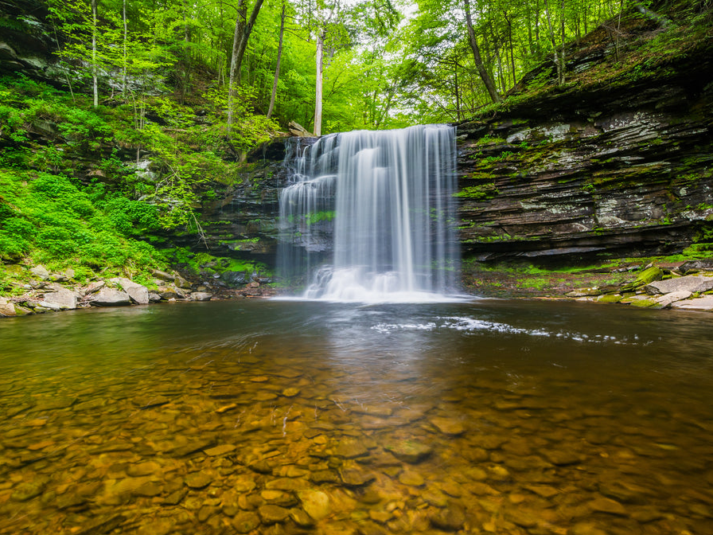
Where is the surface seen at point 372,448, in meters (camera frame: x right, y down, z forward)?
(0.08, 1.01, 1.71)

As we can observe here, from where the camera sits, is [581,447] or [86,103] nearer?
[581,447]

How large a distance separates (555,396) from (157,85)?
19.4 m

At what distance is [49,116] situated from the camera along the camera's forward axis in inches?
458

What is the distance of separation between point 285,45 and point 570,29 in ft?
47.6

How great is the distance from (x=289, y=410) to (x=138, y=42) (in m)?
17.5

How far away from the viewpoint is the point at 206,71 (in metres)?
17.5

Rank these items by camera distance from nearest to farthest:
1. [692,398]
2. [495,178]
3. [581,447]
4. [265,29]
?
[581,447], [692,398], [495,178], [265,29]

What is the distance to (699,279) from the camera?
22.8ft

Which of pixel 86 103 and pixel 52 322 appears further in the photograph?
pixel 86 103

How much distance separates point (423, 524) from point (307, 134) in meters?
19.5

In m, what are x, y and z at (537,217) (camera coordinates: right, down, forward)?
(6.07, -1.70, 10.14)

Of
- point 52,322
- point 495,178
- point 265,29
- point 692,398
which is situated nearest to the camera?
point 692,398

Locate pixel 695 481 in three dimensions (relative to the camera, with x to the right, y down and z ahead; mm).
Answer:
(1513, 953, 1394)

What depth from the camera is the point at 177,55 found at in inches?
630

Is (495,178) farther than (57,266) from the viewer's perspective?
Yes

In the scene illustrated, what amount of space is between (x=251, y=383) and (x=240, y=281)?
1110 cm

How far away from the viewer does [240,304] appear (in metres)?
9.82

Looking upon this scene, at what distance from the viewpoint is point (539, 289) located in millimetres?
9714

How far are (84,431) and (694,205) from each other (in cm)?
1322

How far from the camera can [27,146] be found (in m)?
10.8

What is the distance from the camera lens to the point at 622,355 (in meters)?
3.36

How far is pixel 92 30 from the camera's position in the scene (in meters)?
12.6
